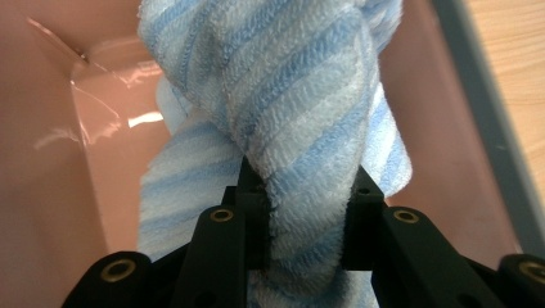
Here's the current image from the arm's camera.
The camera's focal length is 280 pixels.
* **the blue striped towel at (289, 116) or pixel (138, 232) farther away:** Pixel (138, 232).
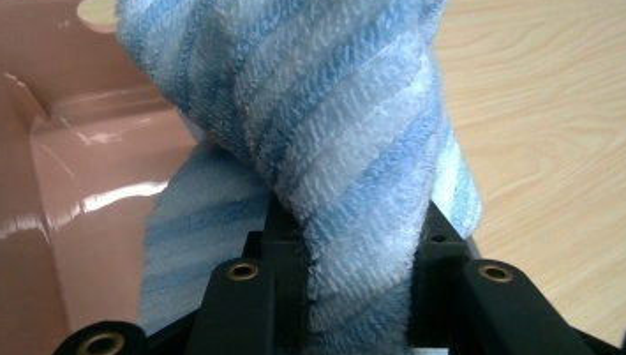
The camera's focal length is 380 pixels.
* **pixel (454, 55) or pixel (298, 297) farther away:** Pixel (454, 55).
